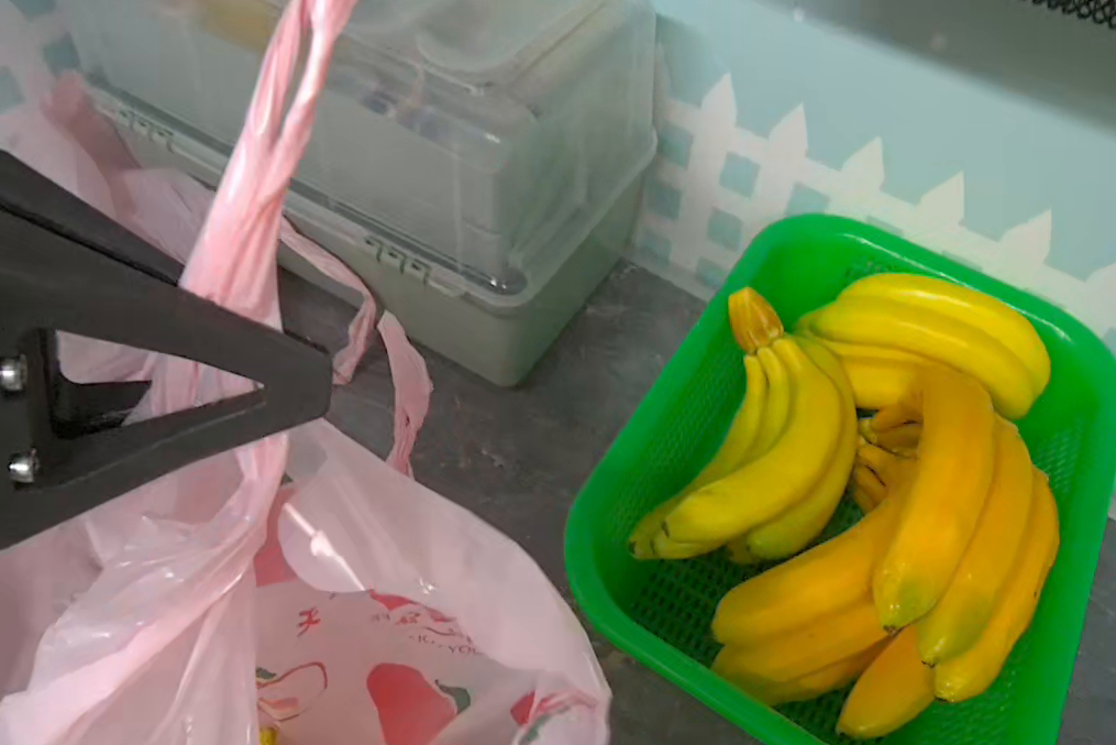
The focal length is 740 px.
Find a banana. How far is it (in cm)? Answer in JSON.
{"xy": [950, 628], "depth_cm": 38.6}
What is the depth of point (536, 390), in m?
0.59
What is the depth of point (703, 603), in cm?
50.2
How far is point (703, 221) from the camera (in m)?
0.66
